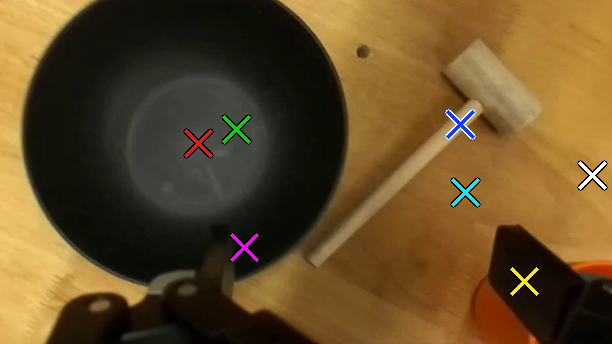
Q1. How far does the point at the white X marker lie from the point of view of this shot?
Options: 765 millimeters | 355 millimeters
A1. 355 millimeters

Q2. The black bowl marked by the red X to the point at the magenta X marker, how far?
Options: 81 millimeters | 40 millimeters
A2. 81 millimeters

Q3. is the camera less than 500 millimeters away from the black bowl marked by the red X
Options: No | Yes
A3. Yes

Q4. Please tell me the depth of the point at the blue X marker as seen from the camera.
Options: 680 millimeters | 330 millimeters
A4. 330 millimeters

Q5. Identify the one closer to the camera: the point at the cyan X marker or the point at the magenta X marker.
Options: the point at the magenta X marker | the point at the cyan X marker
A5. the point at the magenta X marker

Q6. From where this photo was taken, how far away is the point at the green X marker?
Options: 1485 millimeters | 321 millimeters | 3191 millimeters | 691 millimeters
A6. 321 millimeters

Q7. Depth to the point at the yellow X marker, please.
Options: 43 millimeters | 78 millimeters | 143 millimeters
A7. 143 millimeters

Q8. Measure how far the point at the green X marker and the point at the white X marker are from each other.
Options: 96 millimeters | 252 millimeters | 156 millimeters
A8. 252 millimeters

